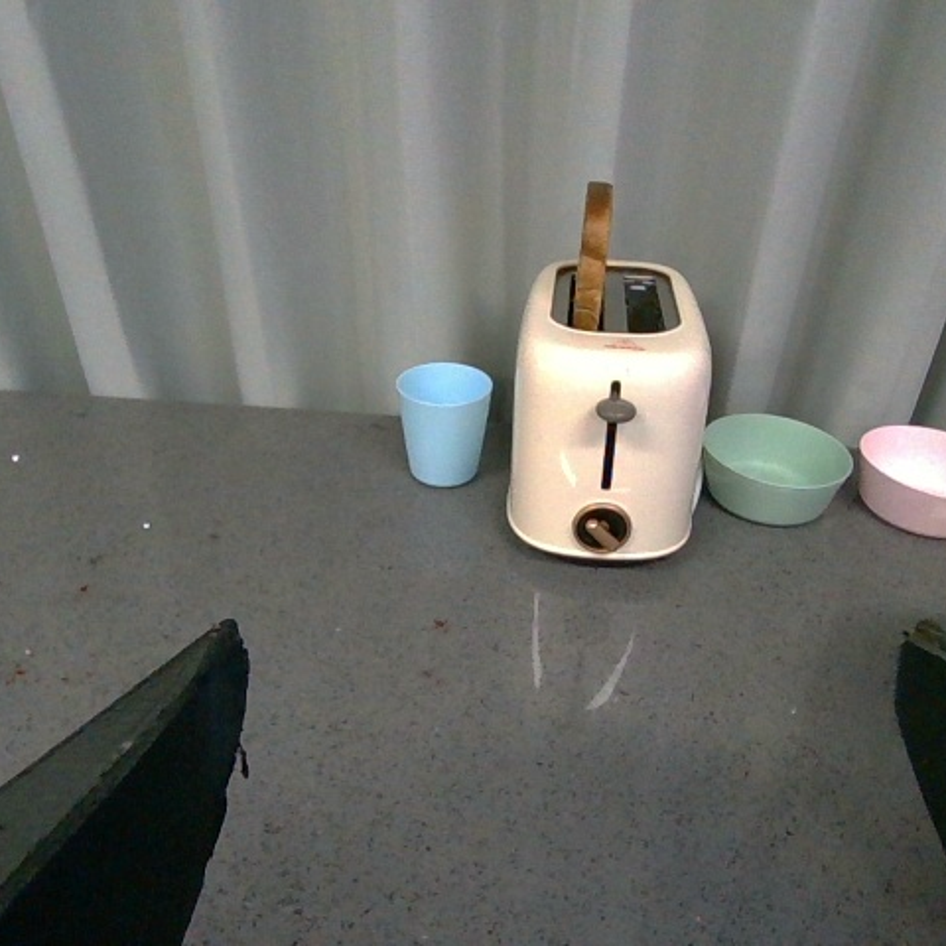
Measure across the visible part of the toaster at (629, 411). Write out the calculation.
Physical size ≈ 12.7 cm
Edge pixels: (513, 404), (706, 416)
Apparent size = √((706 − 513)² + (416 − 404)²) = 193 px
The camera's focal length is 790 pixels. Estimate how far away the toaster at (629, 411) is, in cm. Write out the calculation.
Distance from the camera = focal length × physical size ÷ apparent size = 790 × 12.7 ÷ 193 = 52.0 cm
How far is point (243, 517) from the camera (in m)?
0.62
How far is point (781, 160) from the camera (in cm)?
59.7
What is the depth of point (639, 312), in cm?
57.3
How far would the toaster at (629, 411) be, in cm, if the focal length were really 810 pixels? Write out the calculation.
Distance from the camera = focal length × physical size ÷ apparent size = 810 × 12.7 ÷ 193 = 53.3 cm
